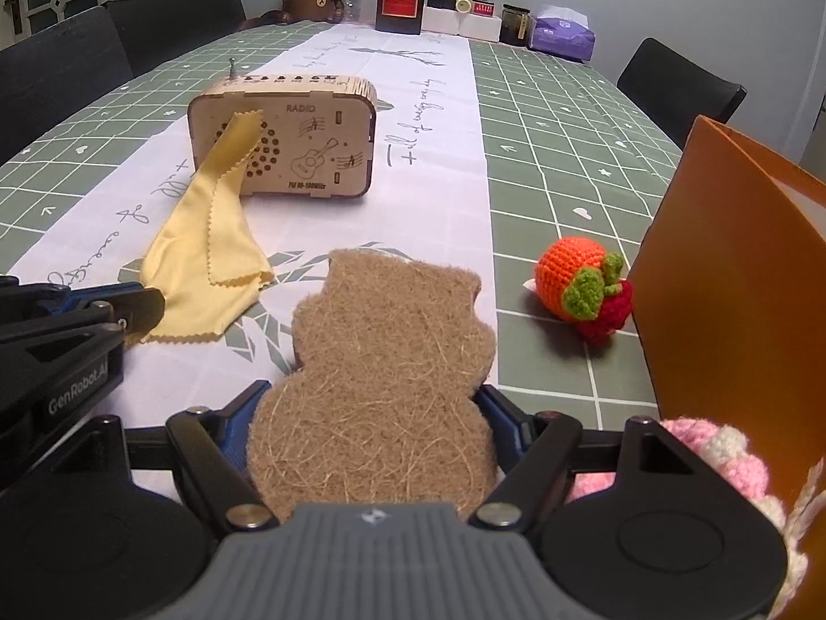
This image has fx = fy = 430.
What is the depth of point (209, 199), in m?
0.234
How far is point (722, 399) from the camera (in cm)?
12.2
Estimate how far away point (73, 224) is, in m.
0.238
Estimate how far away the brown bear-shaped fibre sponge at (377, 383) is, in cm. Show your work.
Physical span ≈ 6.3 cm
Endpoints: (275, 385), (482, 382)
Span in pixels = √((482 − 275)² + (385 − 382)²) = 207 px
Depth = focal length × physical span / span in pixels = 430 × 6.3 / 207 = 13.1 cm
